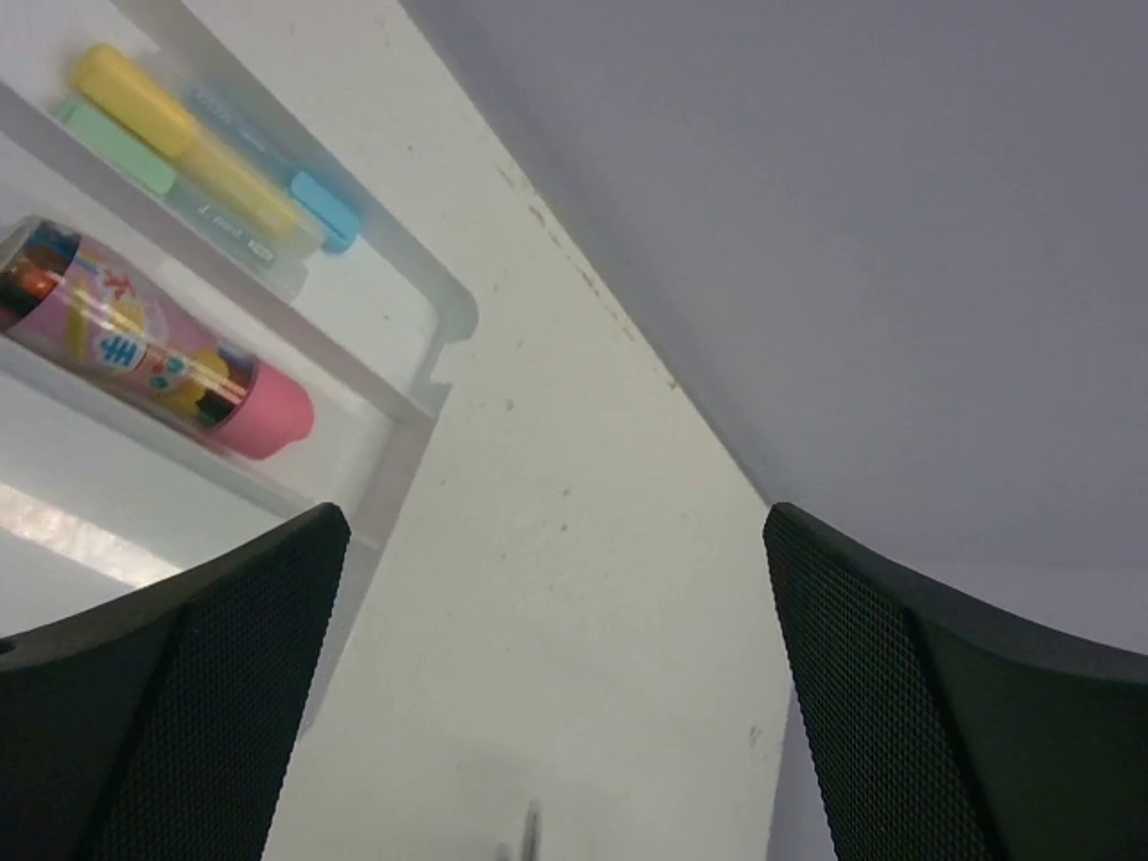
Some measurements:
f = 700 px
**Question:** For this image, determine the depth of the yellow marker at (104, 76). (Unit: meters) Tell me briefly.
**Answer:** From the lens, the yellow marker at (104, 76) is about 0.283 meters away.

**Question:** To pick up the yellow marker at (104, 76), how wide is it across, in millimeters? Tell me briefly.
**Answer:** The span of the yellow marker at (104, 76) from edge to edge is 21 millimeters.

